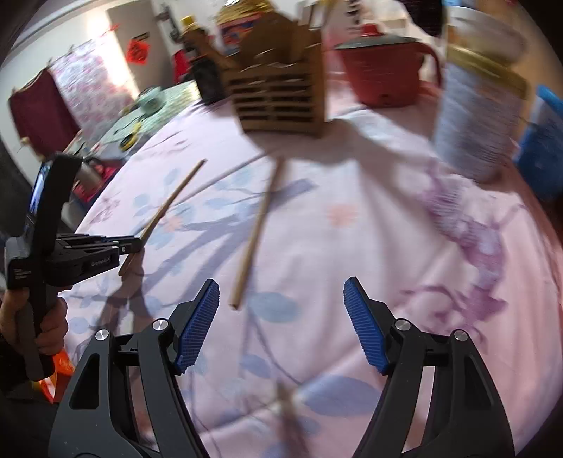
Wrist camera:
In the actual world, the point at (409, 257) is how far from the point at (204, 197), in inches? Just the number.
9.7
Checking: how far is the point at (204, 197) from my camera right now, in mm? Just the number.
268
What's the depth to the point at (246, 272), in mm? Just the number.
196
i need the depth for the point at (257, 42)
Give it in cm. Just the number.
24.6
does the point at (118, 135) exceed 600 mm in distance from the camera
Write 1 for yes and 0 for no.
1
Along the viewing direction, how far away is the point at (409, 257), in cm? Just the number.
17.5
